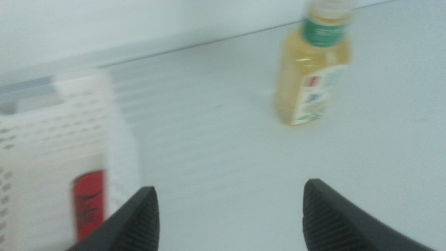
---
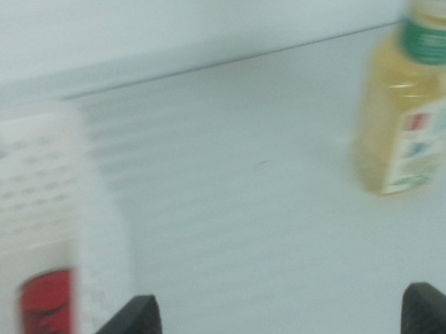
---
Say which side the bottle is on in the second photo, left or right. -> Right.
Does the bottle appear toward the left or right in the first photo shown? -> Right.
